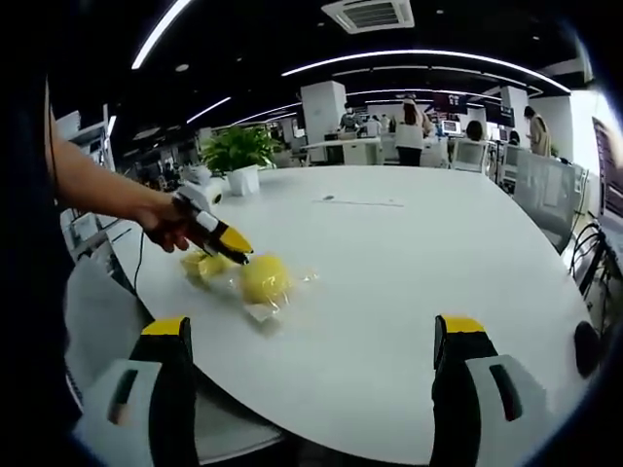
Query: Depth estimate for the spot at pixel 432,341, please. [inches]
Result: 7.4 inches.
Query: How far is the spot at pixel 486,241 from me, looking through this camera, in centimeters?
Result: 32.0 centimeters.
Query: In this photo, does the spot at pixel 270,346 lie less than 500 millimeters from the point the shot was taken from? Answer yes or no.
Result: Yes.
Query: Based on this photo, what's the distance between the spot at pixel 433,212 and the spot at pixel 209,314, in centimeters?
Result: 55.8 centimeters.
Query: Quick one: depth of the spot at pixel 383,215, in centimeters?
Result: 50.7 centimeters.
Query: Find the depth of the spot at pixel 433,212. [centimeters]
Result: 47.9 centimeters.
